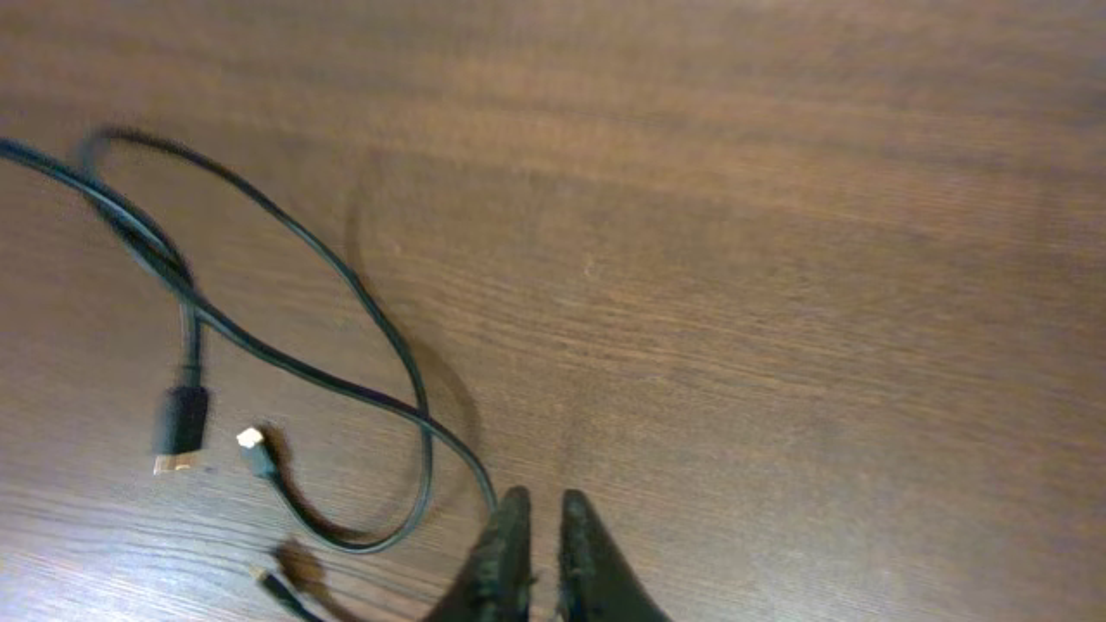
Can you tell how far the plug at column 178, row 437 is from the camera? 334 mm
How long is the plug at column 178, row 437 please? 49 mm
